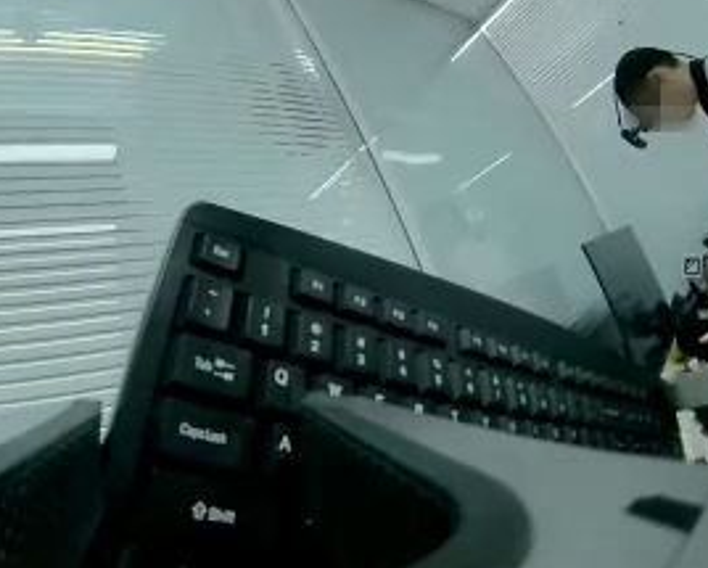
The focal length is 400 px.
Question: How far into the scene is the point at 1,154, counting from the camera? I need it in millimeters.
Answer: Approximately 362 mm.

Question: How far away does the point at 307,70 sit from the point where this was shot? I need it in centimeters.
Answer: Approximately 83.5 cm.

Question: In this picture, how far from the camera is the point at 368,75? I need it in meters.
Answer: Approximately 0.953 m.

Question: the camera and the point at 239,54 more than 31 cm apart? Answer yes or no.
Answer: Yes.

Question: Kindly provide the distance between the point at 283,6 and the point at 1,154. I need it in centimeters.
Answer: Approximately 83.4 cm.

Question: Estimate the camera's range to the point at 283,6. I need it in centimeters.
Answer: Approximately 89.0 cm.

